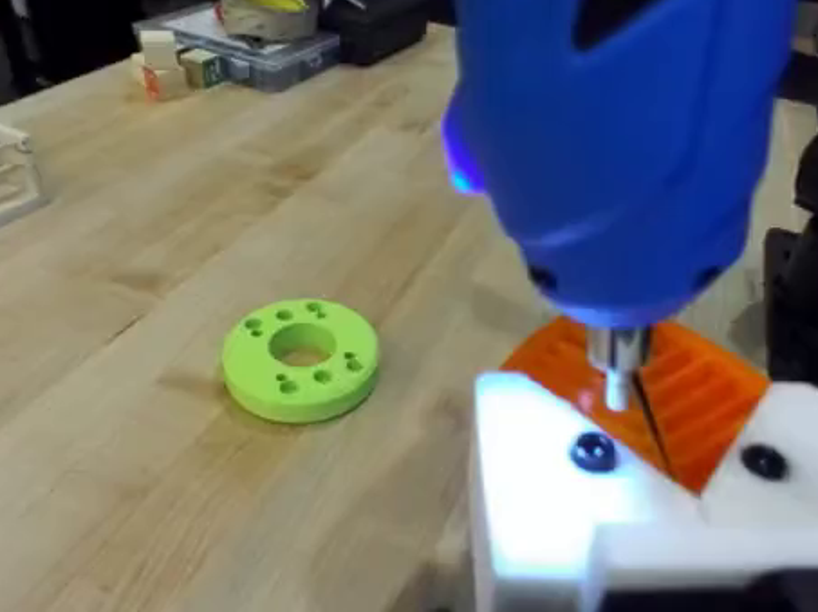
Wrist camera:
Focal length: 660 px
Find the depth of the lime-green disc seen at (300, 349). 39.4 centimeters
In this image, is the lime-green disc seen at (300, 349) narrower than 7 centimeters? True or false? false
